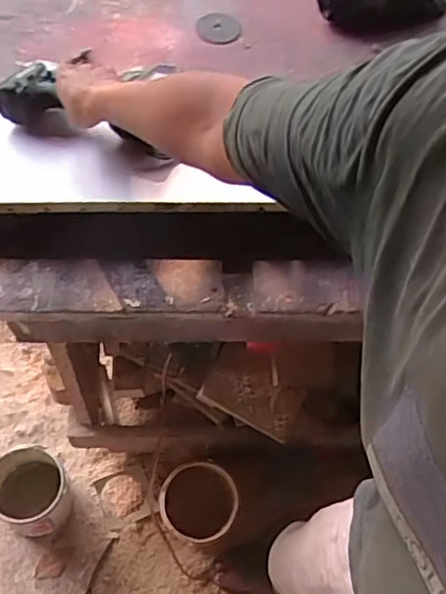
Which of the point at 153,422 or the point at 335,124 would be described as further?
the point at 153,422

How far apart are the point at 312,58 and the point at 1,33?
0.54 m

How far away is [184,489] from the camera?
4.823 ft

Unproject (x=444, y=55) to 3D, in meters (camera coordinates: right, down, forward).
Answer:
(0.113, -0.123, 0.310)

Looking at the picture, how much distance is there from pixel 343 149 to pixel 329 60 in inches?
30.78

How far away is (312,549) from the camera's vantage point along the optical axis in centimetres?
75.2

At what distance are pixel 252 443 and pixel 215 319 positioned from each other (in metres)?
0.70

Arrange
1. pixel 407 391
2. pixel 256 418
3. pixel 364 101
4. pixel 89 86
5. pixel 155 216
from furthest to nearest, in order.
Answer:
1. pixel 256 418
2. pixel 155 216
3. pixel 89 86
4. pixel 364 101
5. pixel 407 391

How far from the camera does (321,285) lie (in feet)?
2.69

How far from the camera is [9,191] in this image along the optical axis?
78.0 cm

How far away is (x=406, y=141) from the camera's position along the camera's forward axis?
305 mm

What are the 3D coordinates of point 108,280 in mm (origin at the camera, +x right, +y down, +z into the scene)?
(-158, -22, 790)

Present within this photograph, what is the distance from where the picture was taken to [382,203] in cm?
32.8

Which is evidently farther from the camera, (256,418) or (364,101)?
(256,418)

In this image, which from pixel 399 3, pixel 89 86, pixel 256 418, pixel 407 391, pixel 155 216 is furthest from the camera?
pixel 256 418

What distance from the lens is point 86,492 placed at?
1.49 meters

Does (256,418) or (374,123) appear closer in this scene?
(374,123)

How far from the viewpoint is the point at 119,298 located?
0.77 metres

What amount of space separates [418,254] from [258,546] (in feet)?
4.29

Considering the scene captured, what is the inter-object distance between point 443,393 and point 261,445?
3.911 ft

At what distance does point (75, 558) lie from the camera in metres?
1.41

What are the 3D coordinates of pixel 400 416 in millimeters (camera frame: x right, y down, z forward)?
(93, 64, 304)

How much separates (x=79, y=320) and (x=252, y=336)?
252mm
